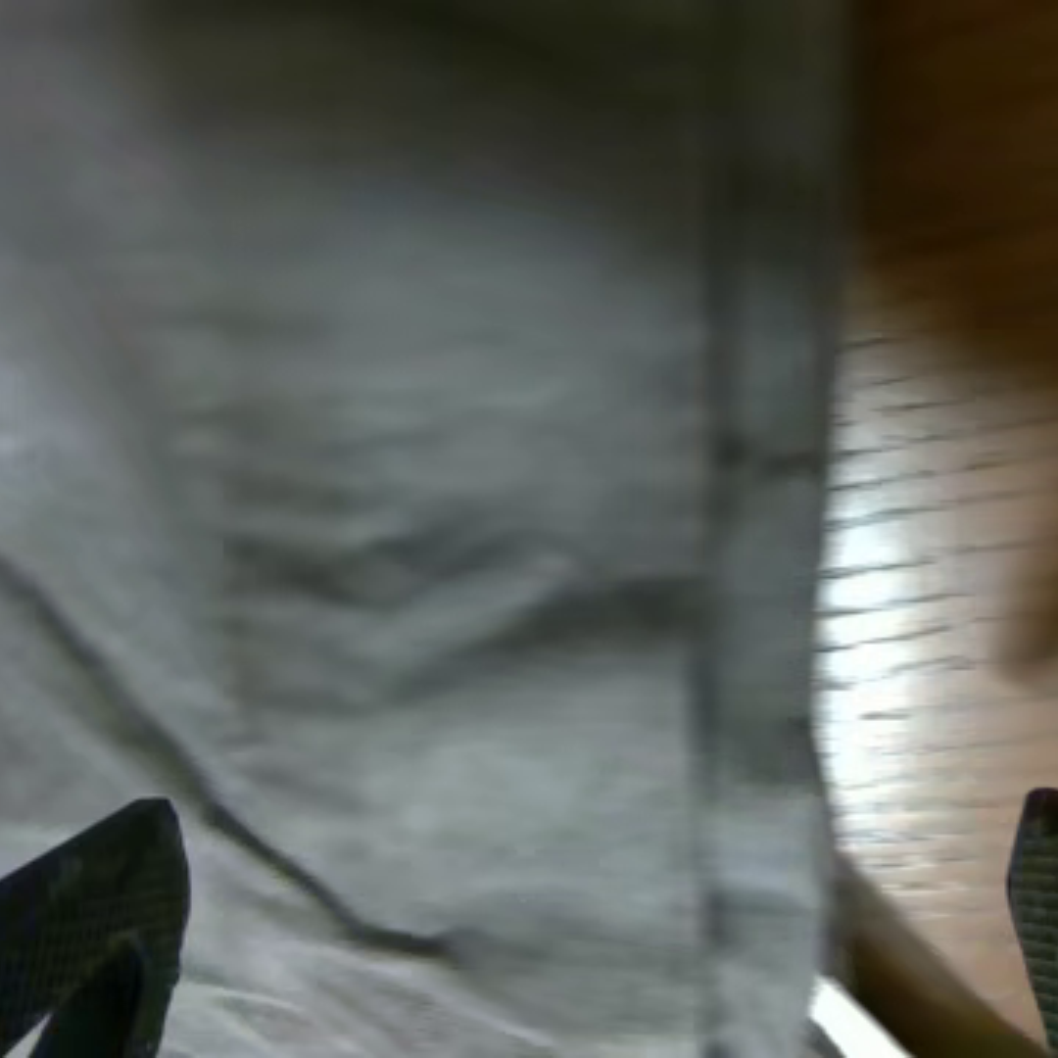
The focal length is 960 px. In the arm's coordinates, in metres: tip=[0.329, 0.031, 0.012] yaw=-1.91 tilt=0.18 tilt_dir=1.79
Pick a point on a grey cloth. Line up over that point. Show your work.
Grey cloth: at (242, 333)
Where the gripper would land: (626, 691)
Gap right in the image: about -0.042 m
Gap up in the image: about 0.044 m
Image right, in the arm's axes = (cos(yaw), sin(yaw)) = (cos(-1.91), sin(-1.91)) = (-0.333, -0.943)
Image up, in the arm's axes = (-sin(yaw), cos(yaw)) = (0.943, -0.333)
Move = gap right * image right + gap up * image up = -0.042 * (-0.333, -0.943) + 0.044 * (0.943, -0.333) = (0.055, 0.025) m
Goal = tip + move = (0.329, 0.031) + (0.055, 0.025) = (0.384, 0.056) m
Length of the move = sqrt(0.055^2 + 0.025^2) = 0.060 m
Lined up before the move (within 0.02 m)? 0.060 >= 0.02, so no
